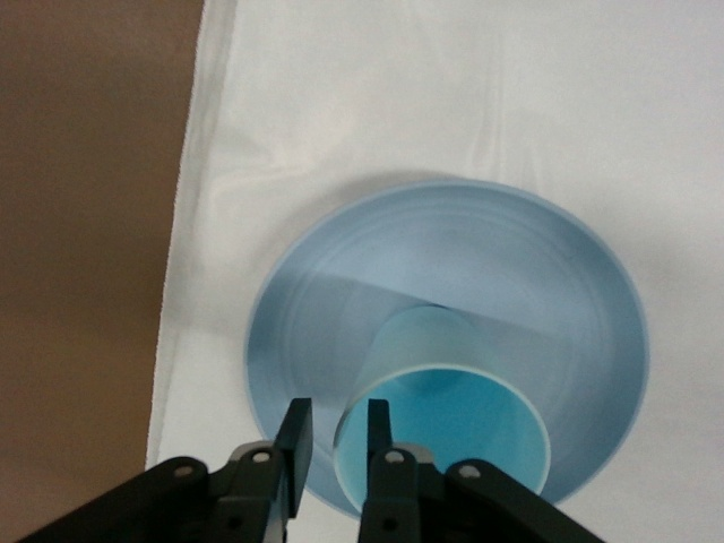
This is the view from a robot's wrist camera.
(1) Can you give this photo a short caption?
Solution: Gripper at a cup on a blue plate
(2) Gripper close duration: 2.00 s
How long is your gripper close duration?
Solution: 2.00 s
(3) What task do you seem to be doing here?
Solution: Handling a cup on a plate
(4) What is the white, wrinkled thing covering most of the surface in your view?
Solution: A white cloth
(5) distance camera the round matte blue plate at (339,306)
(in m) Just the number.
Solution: 0.227
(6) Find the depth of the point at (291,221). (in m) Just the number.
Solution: 0.220
